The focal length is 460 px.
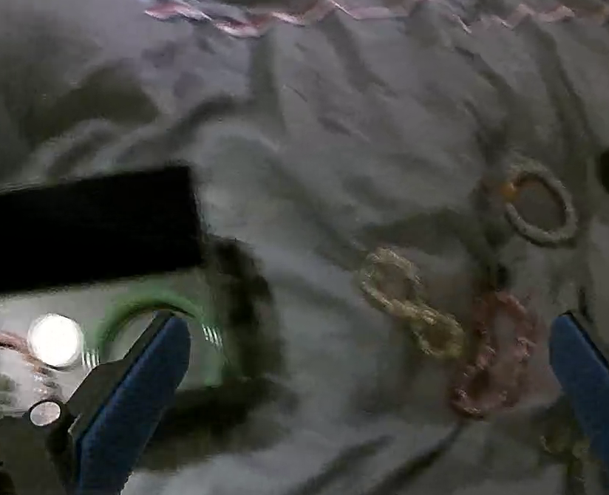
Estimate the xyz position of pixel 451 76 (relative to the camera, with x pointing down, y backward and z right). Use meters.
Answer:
(-0.135, -0.330, 0.115)

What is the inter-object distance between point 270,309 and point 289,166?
0.089 metres

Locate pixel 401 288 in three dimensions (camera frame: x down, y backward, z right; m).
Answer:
(0.023, -0.242, 0.052)

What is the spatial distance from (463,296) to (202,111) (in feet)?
0.713

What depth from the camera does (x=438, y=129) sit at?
29.7cm

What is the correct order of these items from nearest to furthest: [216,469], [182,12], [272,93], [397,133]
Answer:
[216,469] < [397,133] < [272,93] < [182,12]

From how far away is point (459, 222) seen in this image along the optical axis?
25.8 centimetres

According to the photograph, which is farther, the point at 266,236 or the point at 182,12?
the point at 182,12

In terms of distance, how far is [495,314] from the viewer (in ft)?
0.802

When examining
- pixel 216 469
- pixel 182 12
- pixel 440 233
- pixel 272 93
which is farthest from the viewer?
pixel 182 12

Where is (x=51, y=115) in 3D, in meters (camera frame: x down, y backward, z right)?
(-0.082, -0.267, -0.175)

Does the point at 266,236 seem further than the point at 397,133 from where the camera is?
No

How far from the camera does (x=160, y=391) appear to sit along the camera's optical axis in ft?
0.330

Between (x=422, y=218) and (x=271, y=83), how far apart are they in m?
0.165

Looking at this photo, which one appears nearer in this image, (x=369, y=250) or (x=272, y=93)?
(x=369, y=250)

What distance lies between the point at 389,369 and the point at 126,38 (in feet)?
0.969

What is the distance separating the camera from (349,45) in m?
0.357

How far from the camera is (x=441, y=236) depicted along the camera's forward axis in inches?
10.05

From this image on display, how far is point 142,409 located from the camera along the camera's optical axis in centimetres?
9.2

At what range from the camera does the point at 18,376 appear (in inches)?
8.21

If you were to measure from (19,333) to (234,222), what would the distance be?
0.150 metres

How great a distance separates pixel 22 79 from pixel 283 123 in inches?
7.29

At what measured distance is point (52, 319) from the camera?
0.752ft
